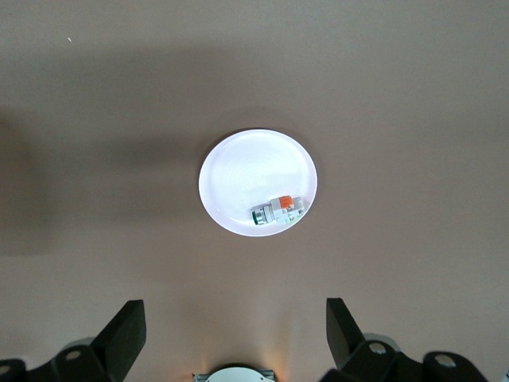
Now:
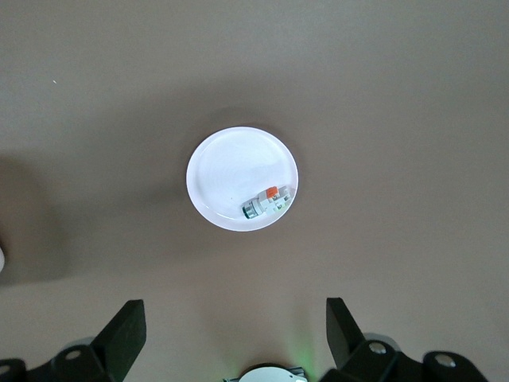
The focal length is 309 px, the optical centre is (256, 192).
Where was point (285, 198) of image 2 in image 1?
[299, 211]
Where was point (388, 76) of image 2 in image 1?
[426, 107]
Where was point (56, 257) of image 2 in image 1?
[35, 231]
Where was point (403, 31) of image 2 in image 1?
[453, 65]
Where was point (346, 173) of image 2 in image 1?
[361, 195]
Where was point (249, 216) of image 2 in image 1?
[258, 223]
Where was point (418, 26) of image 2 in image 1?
[468, 63]
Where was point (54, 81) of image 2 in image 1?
[69, 39]
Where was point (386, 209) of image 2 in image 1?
[390, 235]
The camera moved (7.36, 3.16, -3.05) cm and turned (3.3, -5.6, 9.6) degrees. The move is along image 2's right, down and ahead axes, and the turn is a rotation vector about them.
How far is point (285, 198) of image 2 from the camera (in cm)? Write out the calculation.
Match in image 1: (299, 211)
Lens distortion: small
Corrected for the turn = (299, 211) rotated by (-3.3, 5.6, -9.6) degrees = (335, 219)
Shift in x = 335 - 285 = 50 px
Pixels from centre = 335 - 256 = 79 px
Depth = (focal length * move right - pixels from centre * move ahead) / shift = (309 * 7.36 - 79 * (-3.05)) / 50 = (2274.24 - (-240.95)) / 50 = 2515.19 / 50 = 50.3 cm
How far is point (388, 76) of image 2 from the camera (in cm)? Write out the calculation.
Match in image 1: (426, 107)
Lens distortion: small
Corrected for the turn = (426, 107) rotated by (-3.3, 5.6, -9.6) degrees = (448, 91)
Shift in x = 448 - 388 = 60 px
Pixels from centre = 448 - 256 = 192 px
Depth = (focal length * move right - pixels from centre * move ahead) / shift = (309 * 7.36 - 192 * (-3.05)) / 60 = (2274.24 - (-585.6)) / 60 = 2859.84 / 60 = 47.7 cm
